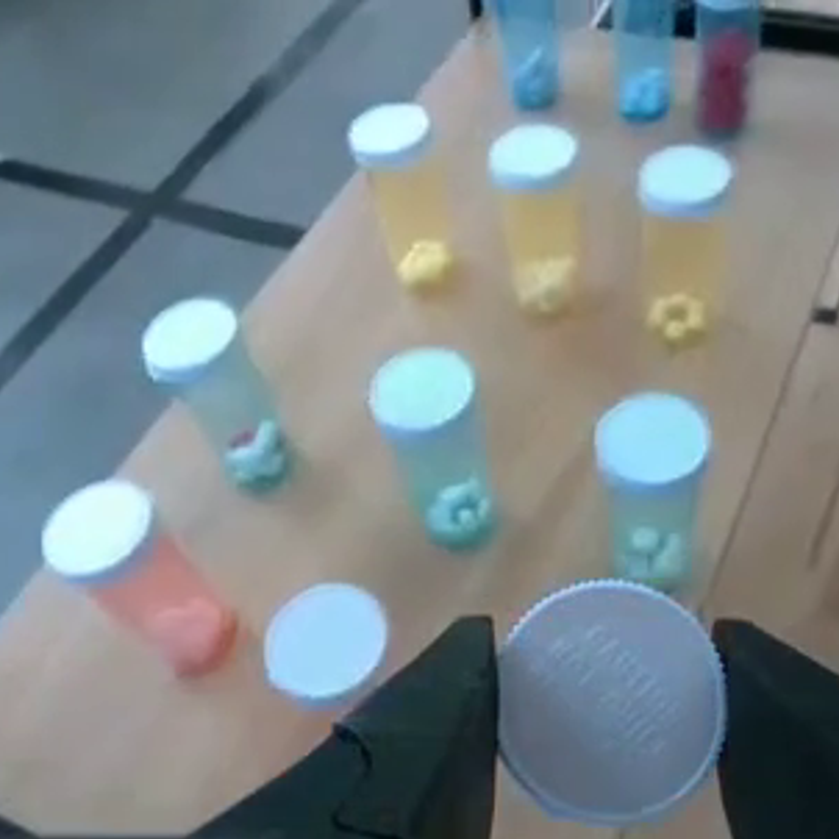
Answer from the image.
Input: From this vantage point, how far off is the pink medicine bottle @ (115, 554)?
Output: 20.9 cm
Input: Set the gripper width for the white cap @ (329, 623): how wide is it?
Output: 2.6 cm
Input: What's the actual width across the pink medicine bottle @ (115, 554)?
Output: 2.4 cm
